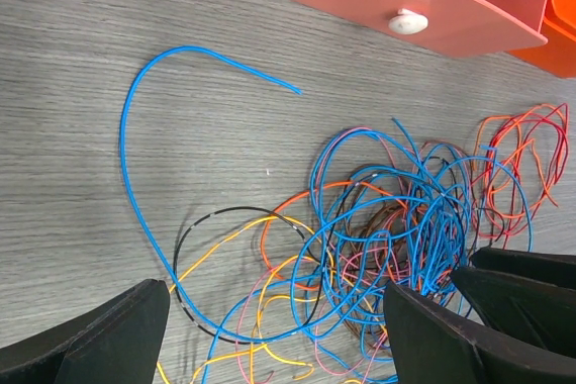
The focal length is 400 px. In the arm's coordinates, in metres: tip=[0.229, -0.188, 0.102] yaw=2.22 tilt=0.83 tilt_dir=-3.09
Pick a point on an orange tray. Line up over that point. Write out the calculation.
Orange tray: at (573, 26)
Where the gripper would land: (192, 244)
Gap right in the image: about 0.251 m
Gap up in the image: about 0.135 m
Image right, in the arm's axes = (cos(yaw), sin(yaw)) = (cos(2.22), sin(2.22)) = (-0.605, 0.797)
Image up, in the arm's axes = (-sin(yaw), cos(yaw)) = (-0.797, -0.605)
Move = gap right * image right + gap up * image up = 0.251 * (-0.605, 0.797) + 0.135 * (-0.797, -0.605) = (-0.259, 0.118) m
Goal = tip + move = (0.229, -0.188) + (-0.259, 0.118) = (-0.030, -0.070) m
Distance to move = sqrt((-0.259)^2 + 0.118^2) = 0.285 m
Lined up before the move (within 0.02 m)? 0.285 >= 0.02, so no
